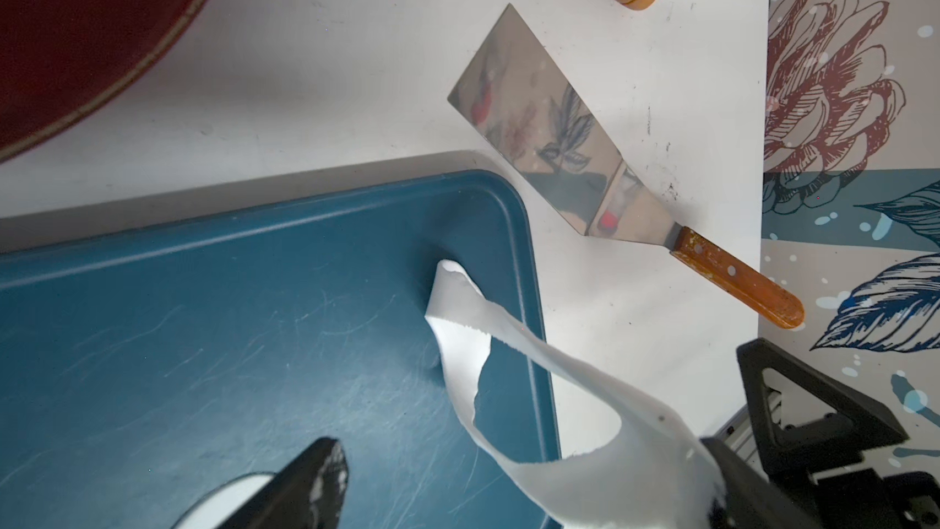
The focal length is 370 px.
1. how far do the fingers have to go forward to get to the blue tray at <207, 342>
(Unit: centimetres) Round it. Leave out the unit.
6
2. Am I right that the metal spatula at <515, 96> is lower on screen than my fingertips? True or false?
false
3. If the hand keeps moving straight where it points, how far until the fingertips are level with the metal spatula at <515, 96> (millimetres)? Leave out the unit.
182
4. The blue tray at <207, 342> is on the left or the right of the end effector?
left
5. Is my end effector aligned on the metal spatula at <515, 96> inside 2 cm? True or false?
false
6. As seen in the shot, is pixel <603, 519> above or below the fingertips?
below
